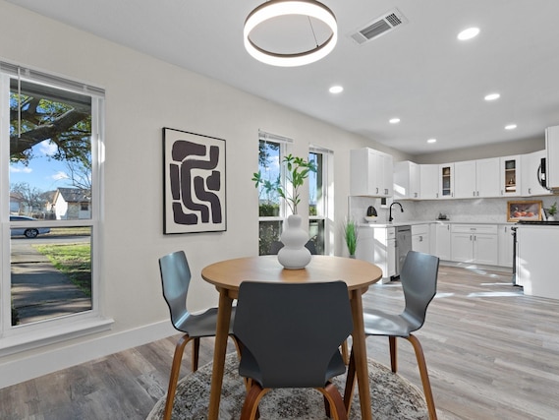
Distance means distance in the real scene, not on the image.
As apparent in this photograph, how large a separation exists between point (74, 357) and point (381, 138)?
5473mm

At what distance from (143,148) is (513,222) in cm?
665

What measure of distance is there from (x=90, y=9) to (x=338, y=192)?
378 cm

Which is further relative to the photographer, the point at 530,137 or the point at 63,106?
the point at 530,137

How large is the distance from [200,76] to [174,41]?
2.02 ft

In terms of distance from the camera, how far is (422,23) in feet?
7.39

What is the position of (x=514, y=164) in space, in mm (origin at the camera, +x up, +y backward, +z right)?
(862, -5813, 4479)

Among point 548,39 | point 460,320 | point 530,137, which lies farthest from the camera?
point 530,137

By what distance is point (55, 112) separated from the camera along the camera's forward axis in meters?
2.35

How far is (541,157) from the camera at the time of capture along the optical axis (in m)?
5.20

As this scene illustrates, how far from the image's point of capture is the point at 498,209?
6.26 m

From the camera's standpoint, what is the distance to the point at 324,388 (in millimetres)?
1212

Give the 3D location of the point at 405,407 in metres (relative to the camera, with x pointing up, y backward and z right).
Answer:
(-1.13, -1.75, 0.72)

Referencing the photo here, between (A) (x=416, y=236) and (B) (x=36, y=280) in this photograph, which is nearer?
(B) (x=36, y=280)

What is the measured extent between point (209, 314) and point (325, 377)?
1.00 m

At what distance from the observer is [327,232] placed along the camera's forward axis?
190 inches

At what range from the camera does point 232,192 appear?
11.2 feet

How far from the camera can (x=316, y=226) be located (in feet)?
15.5

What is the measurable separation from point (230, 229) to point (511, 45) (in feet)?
10.1

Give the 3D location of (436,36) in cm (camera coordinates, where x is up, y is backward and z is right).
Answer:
(137, -242, 125)

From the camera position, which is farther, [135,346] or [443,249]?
[443,249]

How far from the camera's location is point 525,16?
217 cm

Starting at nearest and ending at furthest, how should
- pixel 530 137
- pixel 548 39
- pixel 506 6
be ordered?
pixel 506 6, pixel 548 39, pixel 530 137
